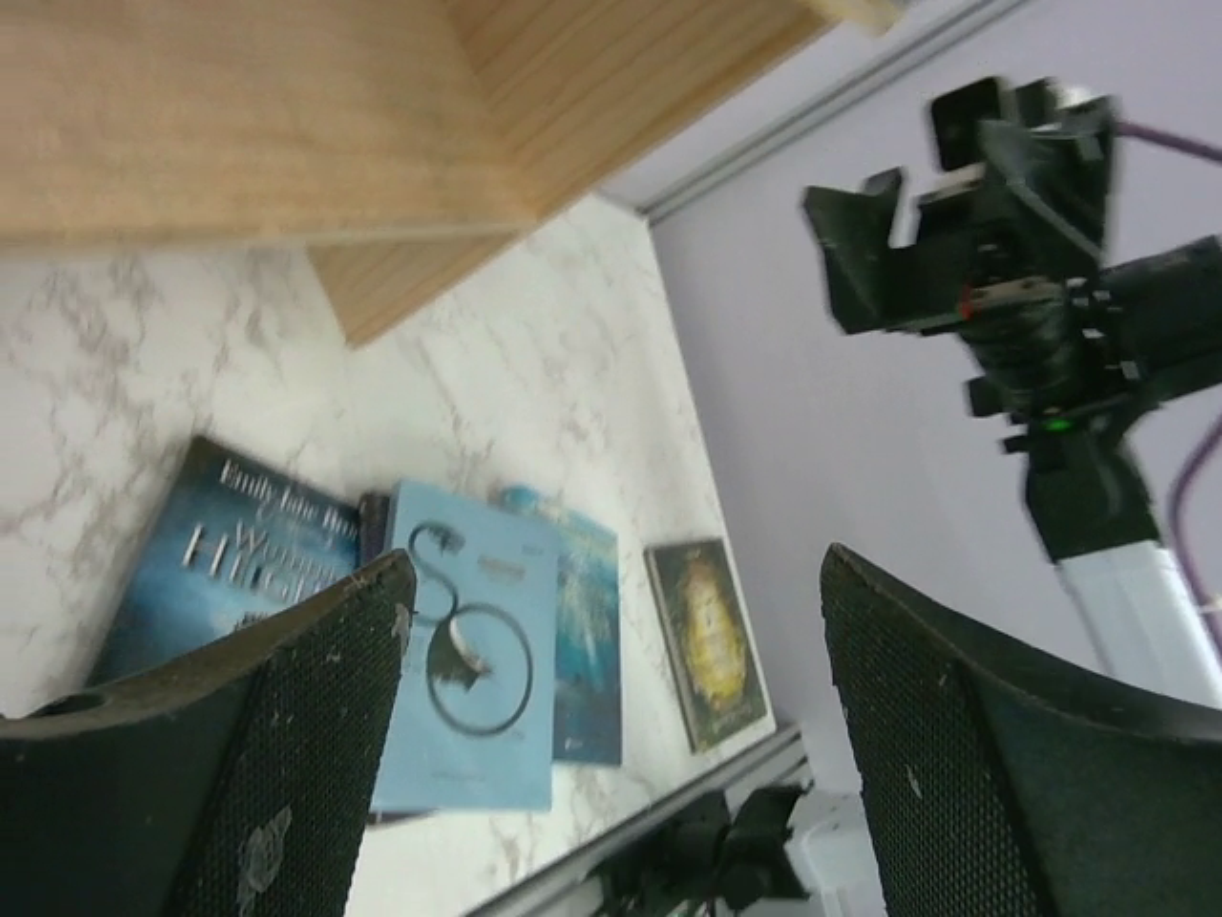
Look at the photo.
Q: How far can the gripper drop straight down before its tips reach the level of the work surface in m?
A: 0.388 meters
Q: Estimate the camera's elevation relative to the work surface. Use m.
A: 0.481 meters
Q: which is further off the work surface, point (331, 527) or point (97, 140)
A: point (97, 140)
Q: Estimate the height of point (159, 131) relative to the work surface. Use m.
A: 0.215 meters
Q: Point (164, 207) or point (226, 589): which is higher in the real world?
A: point (164, 207)
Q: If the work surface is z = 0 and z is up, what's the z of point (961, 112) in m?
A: 0.446 meters
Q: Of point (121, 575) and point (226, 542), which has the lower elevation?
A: point (121, 575)
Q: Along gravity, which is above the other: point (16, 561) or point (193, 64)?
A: point (193, 64)
